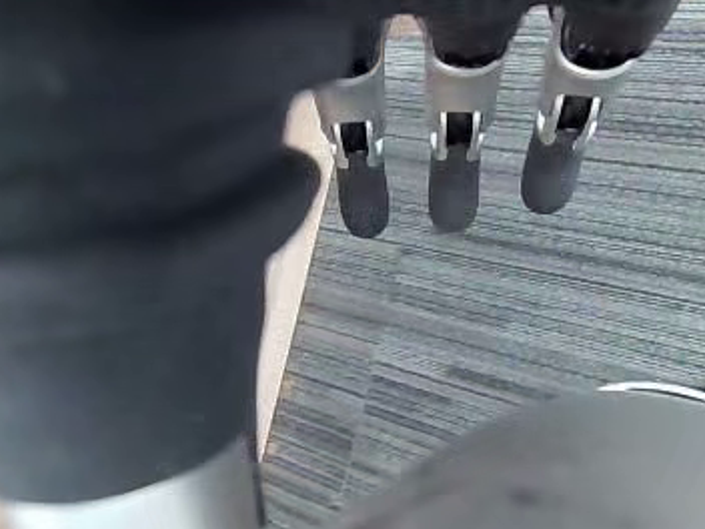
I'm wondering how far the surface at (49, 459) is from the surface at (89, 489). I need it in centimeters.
0.8 cm
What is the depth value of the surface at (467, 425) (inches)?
24.5 in
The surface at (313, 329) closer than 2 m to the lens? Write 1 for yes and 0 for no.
1
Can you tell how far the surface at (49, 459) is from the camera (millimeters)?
73 mm
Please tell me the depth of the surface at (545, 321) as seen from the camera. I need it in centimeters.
60.1 cm
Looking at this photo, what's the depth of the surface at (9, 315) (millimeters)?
51 mm
